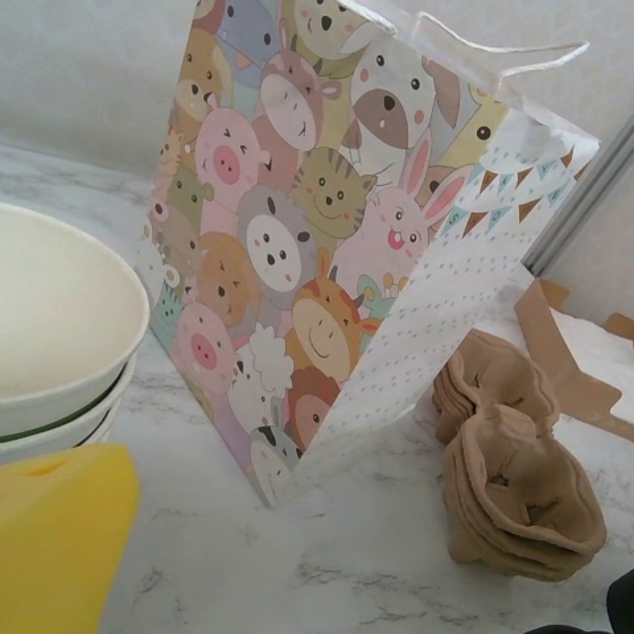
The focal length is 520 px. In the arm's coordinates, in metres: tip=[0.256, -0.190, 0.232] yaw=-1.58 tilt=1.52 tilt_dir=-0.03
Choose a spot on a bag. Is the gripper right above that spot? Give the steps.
Bag: at (355, 181)
Going straight down, the gripper lands: below the picture
Error right in the picture ≈ -0.017 m
Error up in the picture ≈ 0.175 m
Picture right, in the arm's axes = (cos(yaw), sin(yaw)) = (cos(-1.58), sin(-1.58)) = (-0.009, -1.000)
Picture up, in the arm's axes = (-sin(yaw), cos(yaw)) = (1.000, -0.009)
Move = error right × picture right + error up × picture up = -0.017 × (-0.009, -1.000) + 0.175 × (1.000, -0.009) = (0.175, 0.015) m
New position = tip + move = (0.256, -0.190) + (0.175, 0.015) = (0.431, -0.175) m
Distance to move = √(0.175² + 0.015²) = 0.176 m
Lined up (within 0.02 m)? 0.176 ≥ 0.02, so no
